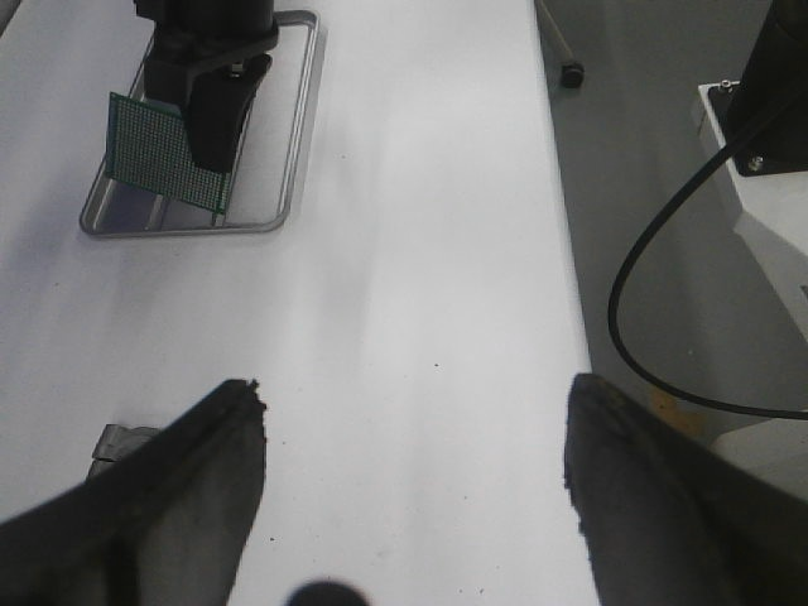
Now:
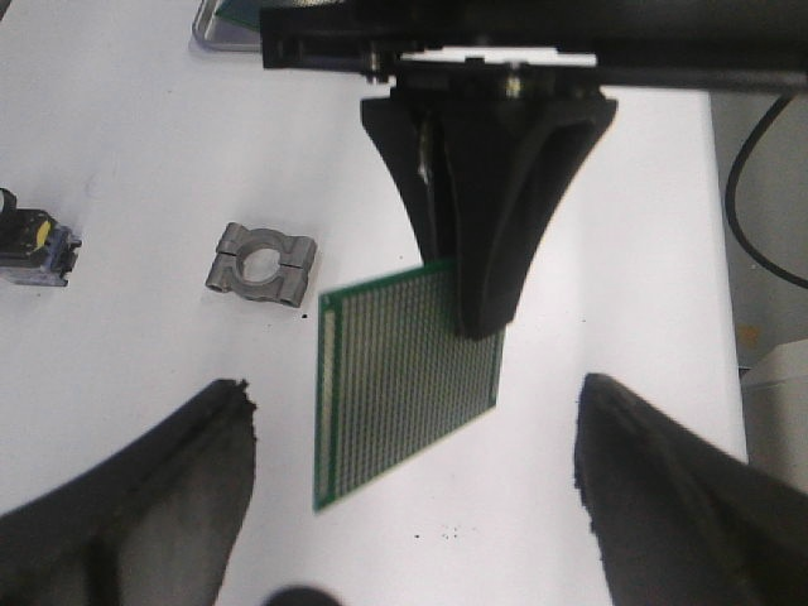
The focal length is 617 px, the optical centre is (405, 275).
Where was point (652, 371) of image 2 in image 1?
[534, 547]
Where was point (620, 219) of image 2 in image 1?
[495, 382]
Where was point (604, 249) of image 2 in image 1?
[481, 416]
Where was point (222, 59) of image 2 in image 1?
[110, 247]
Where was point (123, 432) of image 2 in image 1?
out of view
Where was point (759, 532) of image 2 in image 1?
on the gripper
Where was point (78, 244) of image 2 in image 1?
out of view
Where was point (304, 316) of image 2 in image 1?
hidden
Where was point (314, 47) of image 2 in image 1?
moved
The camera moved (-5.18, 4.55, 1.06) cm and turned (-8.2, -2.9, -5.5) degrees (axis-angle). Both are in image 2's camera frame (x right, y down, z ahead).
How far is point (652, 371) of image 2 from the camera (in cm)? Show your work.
Match in image 1: (534, 547)
Lens distortion: small
Corrected for the turn = (534, 547) rotated by (8.2, 2.9, 5.5) degrees = (538, 461)
Parallax in x = 538 - 652 = -114 px
Pixels from centre = 538 - 405 = 133 px
Depth = (focal length · move right - pixels from centre · move ahead) / parallax = (617 · (-5.18) - 133 · 1.06) / (-114) = (-3196.06 - 140.98) / (-114) = -3337.04 / (-114) = 29.3 cm
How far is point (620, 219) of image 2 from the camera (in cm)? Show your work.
Match in image 1: (495, 382)
Lens distortion: small
Corrected for the turn = (495, 382) rotated by (8.2, 2.9, 5.5) degrees = (519, 303)
Parallax in x = 519 - 620 = -101 px
Pixels from centre = 519 - 405 = 114 px
Depth = (focal length · move right - pixels from centre · move ahead) / parallax = (617 · (-5.18) - 114 · 1.06) / (-101) = (-3196.06 - 120.84) / (-101) = -3316.9 / (-101) = 32.8 cm
